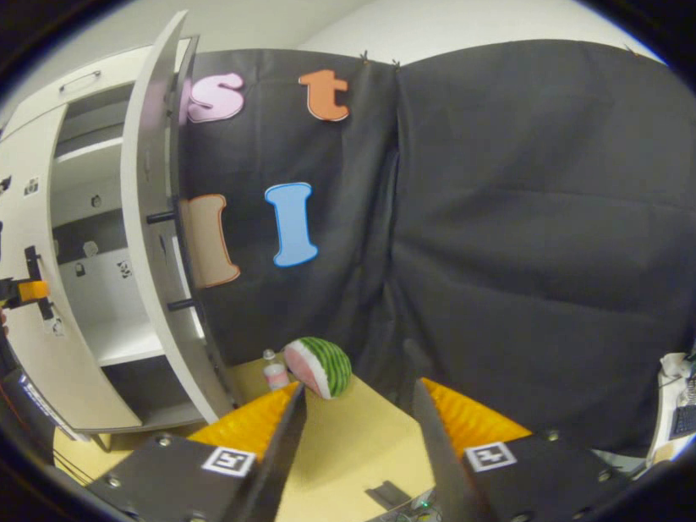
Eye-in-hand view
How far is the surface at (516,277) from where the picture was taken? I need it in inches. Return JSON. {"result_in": 13.9}
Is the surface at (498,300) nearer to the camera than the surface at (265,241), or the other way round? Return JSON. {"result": "surface at (498,300)"}
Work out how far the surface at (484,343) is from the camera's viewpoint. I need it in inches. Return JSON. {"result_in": 16.6}
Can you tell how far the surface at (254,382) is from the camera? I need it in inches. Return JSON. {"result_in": 16.5}
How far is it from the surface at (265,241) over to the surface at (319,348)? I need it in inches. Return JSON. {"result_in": 9.0}
